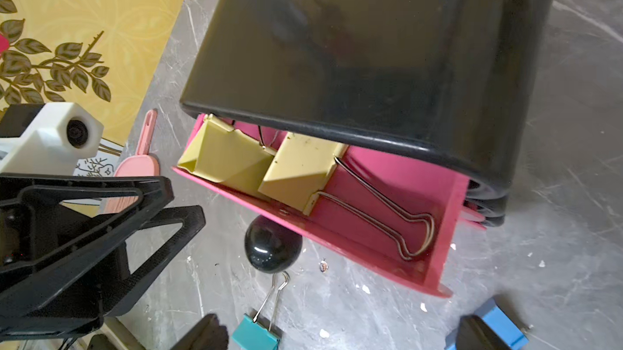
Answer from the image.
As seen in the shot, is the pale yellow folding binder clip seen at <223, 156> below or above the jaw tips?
above

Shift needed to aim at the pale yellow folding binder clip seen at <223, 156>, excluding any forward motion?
left: 6.8 cm; up: 1.2 cm

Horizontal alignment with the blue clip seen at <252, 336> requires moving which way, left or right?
left

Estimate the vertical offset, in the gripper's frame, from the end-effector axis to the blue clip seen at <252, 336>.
down: 20.4 cm

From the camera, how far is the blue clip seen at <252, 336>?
31.0 cm

